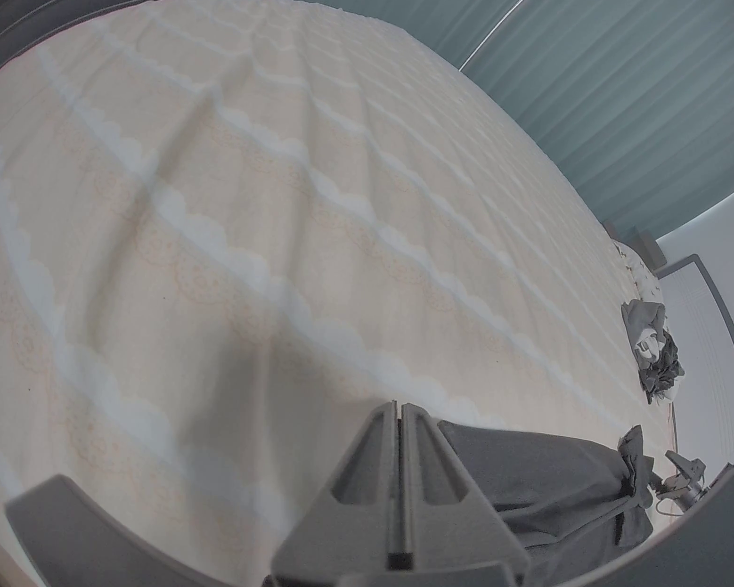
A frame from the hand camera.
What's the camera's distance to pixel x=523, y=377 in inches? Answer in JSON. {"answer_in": 6.4}
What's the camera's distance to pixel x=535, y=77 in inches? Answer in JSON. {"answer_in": 30.8}
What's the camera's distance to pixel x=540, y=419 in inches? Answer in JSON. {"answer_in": 6.1}
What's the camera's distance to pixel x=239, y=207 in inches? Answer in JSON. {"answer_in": 4.6}
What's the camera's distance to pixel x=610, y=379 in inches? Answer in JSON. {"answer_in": 10.1}
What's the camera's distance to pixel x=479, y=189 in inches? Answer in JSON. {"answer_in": 9.9}
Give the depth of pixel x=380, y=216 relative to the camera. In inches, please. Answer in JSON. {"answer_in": 6.3}
